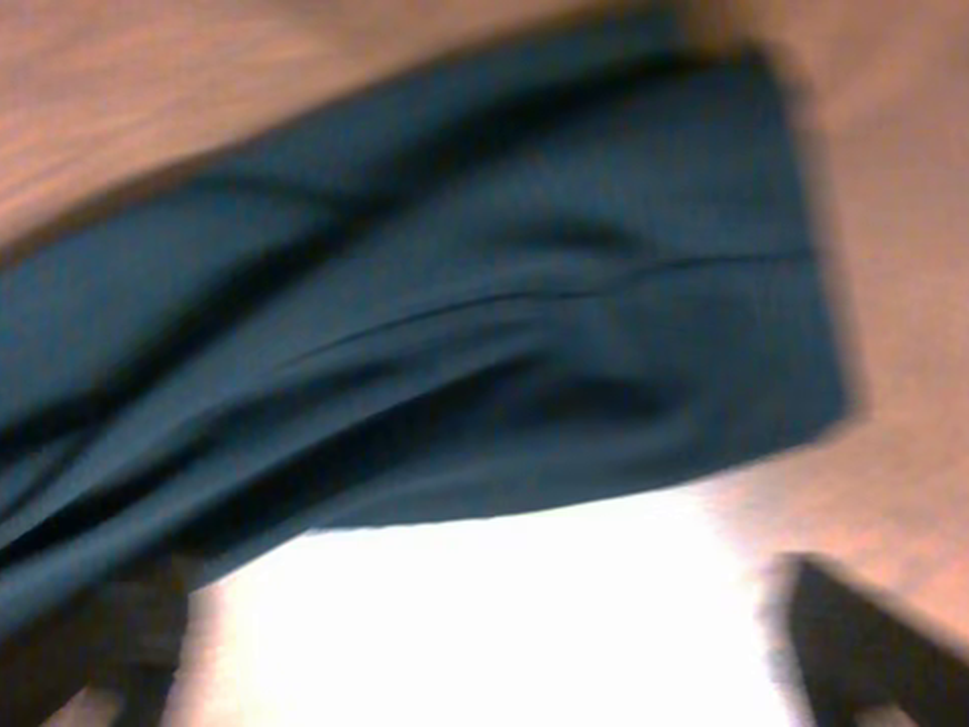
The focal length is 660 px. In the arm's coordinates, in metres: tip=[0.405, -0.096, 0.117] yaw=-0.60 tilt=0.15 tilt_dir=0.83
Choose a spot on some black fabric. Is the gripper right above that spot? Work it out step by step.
Black fabric: at (461, 312)
Where the gripper would land: (483, 365)
Gap right in the image ≈ -0.007 m
Gap up in the image ≈ 0.017 m
Image right, in the arm's axes = (cos(yaw), sin(yaw)) = (cos(-0.60), sin(-0.60)) = (0.825, -0.565)
Image up, in the arm's axes = (-sin(yaw), cos(yaw)) = (0.565, 0.825)
Move = gap right × image right + gap up × image up = -0.007 × (0.825, -0.565) + 0.017 × (0.565, 0.825) = (0.004, 0.018) m
Target = tip + move = (0.405, -0.096) + (0.004, 0.018) = (0.409, -0.078) m
Length of the move = √(0.004² + 0.018²) = 0.018 m
Lined up (within 0.02 m)? 0.018 < 0.02, so yes
